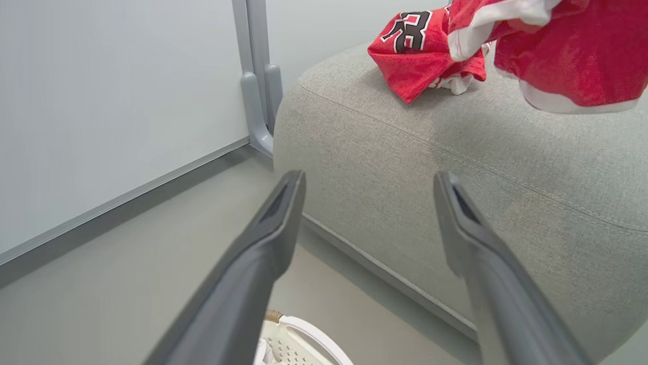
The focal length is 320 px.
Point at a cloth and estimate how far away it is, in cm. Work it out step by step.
Location: (407, 51)
Edges: (400, 13), (447, 88)
Span in the image = sqrt((447 - 400)^2 + (88 - 13)^2) = 89 px
Real span ≈ 11.7 cm
Depth = focal length * real span / span in the image = 320 * 11.7 / 89 = 42.1 cm
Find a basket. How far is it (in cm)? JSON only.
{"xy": [305, 348], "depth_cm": 39.7}
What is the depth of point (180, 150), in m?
0.69
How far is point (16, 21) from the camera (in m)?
0.40
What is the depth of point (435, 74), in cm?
40.0
